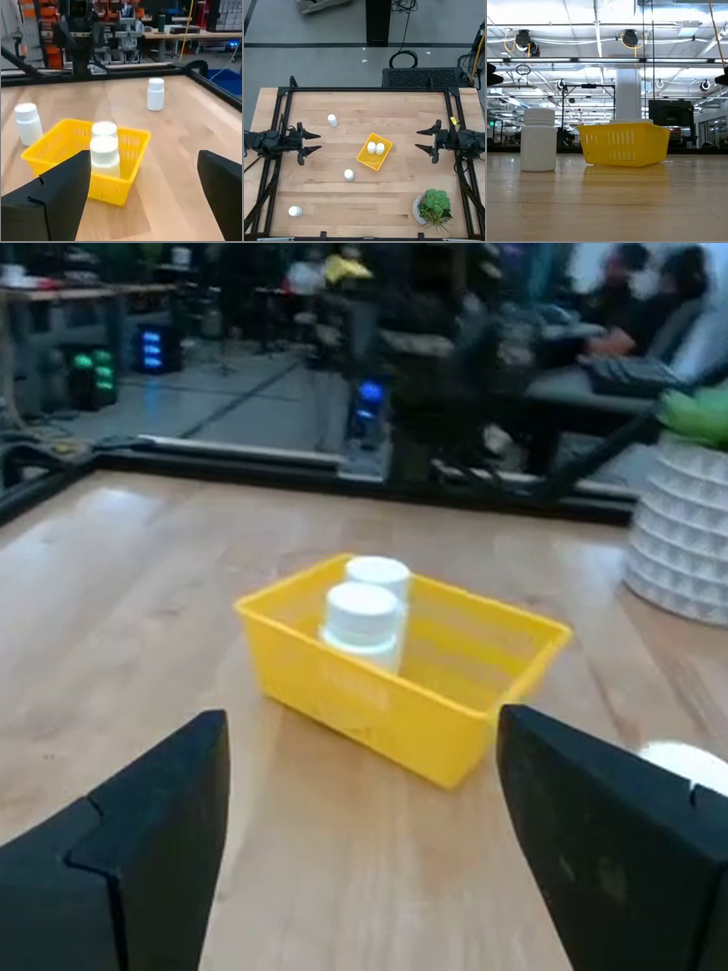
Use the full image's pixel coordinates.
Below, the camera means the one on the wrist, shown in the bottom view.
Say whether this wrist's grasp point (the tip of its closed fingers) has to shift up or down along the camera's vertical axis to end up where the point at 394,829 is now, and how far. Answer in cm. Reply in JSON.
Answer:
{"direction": "down", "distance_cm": 8.4}

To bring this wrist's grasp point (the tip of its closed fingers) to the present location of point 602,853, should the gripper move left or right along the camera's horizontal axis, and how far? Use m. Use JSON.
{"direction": "right", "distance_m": 0.028}

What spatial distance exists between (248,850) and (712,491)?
43.3 cm

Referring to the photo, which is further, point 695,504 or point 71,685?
point 695,504

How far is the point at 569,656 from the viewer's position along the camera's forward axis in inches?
19.05

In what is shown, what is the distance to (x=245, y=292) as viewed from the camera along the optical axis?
13.589ft

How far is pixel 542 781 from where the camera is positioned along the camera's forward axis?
0.092 meters

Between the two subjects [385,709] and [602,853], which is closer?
[602,853]

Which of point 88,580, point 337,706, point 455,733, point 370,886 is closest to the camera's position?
point 370,886

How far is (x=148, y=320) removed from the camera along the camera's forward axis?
153.68 inches

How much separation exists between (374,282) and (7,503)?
402 millimetres

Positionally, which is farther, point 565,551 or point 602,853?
point 565,551

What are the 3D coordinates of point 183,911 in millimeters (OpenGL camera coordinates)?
(-22, -37, -76)

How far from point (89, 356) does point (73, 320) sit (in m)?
0.211

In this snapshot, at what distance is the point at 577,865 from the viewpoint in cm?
8.4

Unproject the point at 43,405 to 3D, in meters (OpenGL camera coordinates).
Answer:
(-1.842, 1.156, -3.589)

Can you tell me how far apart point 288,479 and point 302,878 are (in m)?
0.583

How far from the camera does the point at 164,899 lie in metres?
0.070

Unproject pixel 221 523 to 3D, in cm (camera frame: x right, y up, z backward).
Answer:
(-14.7, 8.5, -65.8)

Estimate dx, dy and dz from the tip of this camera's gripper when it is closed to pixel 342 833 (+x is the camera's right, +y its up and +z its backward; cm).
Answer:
(-1.0, -8.5, -19.5)

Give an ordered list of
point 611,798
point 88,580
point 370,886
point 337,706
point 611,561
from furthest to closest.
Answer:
point 611,561, point 88,580, point 337,706, point 370,886, point 611,798

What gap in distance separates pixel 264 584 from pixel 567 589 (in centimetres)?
26.5

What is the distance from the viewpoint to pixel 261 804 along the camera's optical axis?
12.37 inches

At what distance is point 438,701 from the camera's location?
307 mm

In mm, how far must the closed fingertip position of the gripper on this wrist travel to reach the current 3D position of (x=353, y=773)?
242

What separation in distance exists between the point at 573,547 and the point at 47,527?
1.727 ft

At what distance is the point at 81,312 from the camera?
11.892ft
